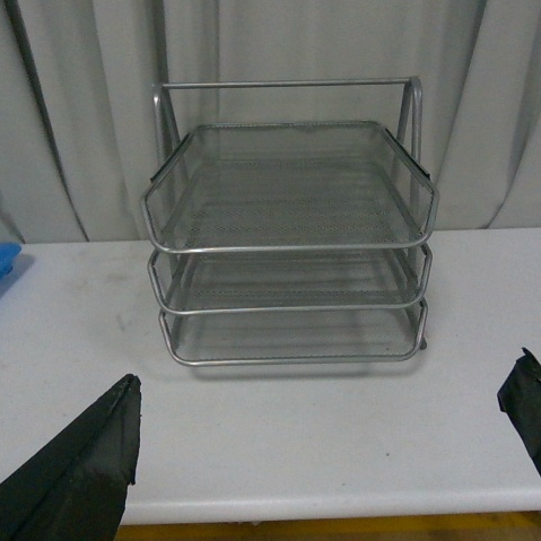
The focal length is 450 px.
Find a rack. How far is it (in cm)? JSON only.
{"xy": [331, 269], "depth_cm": 64.3}
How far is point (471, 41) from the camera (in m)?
0.593
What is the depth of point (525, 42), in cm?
56.9
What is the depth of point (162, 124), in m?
0.579
